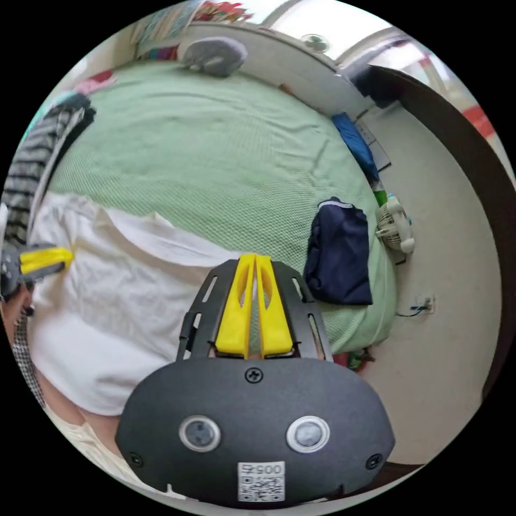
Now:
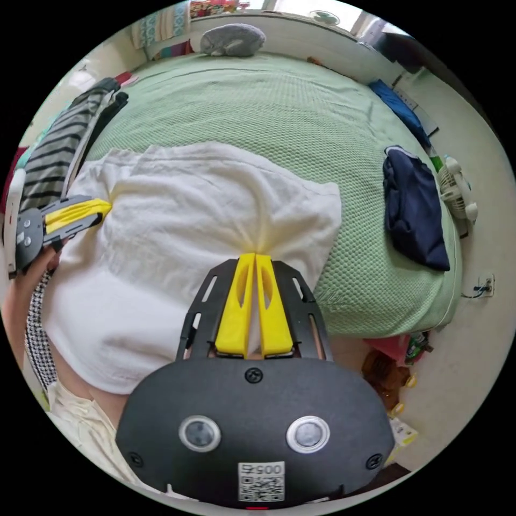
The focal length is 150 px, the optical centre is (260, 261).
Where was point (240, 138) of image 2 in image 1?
[183, 208]
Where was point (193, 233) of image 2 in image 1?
[146, 300]
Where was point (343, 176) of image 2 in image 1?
[268, 243]
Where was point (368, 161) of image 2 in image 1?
[297, 222]
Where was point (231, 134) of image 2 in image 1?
[176, 201]
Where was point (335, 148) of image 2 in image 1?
[266, 214]
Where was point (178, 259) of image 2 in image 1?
[137, 318]
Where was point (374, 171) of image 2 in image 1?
[301, 230]
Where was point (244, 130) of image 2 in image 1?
[188, 197]
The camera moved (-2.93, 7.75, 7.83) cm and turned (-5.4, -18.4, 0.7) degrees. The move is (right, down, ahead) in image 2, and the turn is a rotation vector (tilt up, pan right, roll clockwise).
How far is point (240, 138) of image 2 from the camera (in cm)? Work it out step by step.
In image 1: (183, 208)
Lens distortion: too large to triangulate
Estimated depth ≈ 19.8 cm
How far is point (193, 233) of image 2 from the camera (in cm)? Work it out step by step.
In image 1: (146, 300)
Lens distortion: too large to triangulate
Estimated depth ≈ 17.1 cm
